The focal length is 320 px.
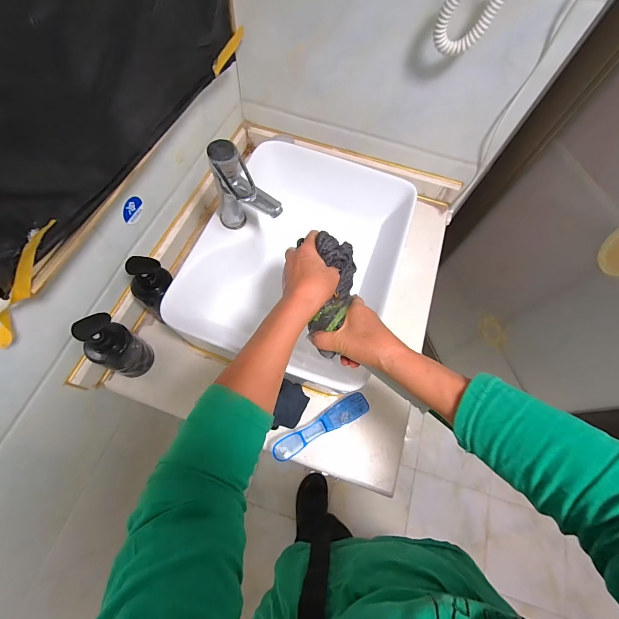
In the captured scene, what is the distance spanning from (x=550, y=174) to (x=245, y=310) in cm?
73.3

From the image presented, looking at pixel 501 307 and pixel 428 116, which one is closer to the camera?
pixel 428 116

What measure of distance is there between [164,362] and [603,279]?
910mm

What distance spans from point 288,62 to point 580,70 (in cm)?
56.1

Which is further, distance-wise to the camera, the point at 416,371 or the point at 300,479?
the point at 300,479

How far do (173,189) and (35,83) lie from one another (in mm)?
305

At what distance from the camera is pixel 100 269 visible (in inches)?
20.77

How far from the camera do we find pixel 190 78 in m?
0.512

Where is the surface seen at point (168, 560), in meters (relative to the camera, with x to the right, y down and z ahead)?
(-0.089, 0.159, 0.201)

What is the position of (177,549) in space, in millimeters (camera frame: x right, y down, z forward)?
(-87, 157, 209)

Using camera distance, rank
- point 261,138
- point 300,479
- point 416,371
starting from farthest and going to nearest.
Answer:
point 300,479 → point 261,138 → point 416,371

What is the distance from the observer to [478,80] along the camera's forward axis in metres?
0.573

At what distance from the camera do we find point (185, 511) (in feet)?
0.756

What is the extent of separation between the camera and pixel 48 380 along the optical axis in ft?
1.594

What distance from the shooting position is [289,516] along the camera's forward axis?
1.133 meters

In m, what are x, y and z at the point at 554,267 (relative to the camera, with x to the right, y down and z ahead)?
(0.588, -0.101, 0.762)

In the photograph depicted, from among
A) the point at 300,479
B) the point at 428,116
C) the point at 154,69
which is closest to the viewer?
the point at 154,69

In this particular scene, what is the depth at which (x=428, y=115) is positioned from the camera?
64.9 cm

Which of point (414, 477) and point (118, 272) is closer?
point (118, 272)

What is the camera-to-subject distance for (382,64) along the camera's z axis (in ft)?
1.973

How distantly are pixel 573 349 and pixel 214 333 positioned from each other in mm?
842

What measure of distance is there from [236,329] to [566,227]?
29.58 inches

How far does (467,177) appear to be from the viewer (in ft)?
2.456
